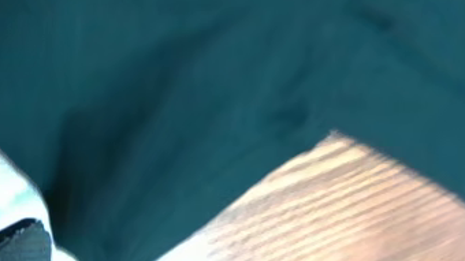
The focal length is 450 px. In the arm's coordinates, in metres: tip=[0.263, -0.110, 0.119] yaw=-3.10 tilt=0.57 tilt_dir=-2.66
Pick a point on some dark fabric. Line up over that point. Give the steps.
Dark fabric: pixel (168, 4)
Spot straight below the gripper: (118, 102)
Error right in the image ≈ 0.026 m
Error up in the image ≈ 0.046 m
Image right, in the arm's axes = (cos(yaw), sin(yaw)) = (cos(-3.10), sin(-3.10)) = (-0.999, -0.042)
Image up, in the arm's axes = (-sin(yaw), cos(yaw)) = (0.042, -0.999)
Move = error right × image right + error up × image up = 0.026 × (-0.999, -0.042) + 0.046 × (0.042, -0.999) = (-0.024, -0.047) m
Target = tip + move = (0.263, -0.110) + (-0.024, -0.047) = (0.239, -0.157) m
Distance to move = √((-0.024)² + (-0.047)²) = 0.053 m
Already lined up (within 0.02 m)? 0.053 ≥ 0.02, so no
